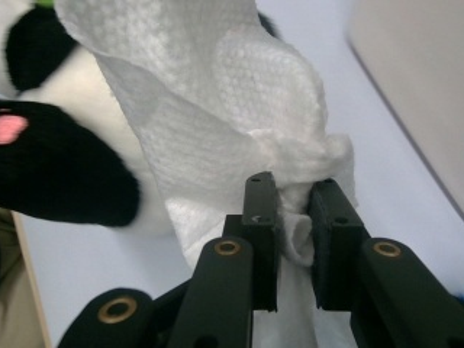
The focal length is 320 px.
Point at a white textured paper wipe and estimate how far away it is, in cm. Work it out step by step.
Location: (216, 89)
Endpoints: (159, 186), (323, 101)
Span in pixels = sqrt((323 - 159)^2 + (186 - 101)^2) = 185 px
Actual span: about 5.6 cm
Distance = focal length * actual span / span in pixels = 320 * 5.6 / 185 = 9.7 cm
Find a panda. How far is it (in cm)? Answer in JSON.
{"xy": [45, 158], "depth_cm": 12.4}
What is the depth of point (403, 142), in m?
0.268
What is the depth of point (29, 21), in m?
0.156
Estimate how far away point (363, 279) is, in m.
0.064
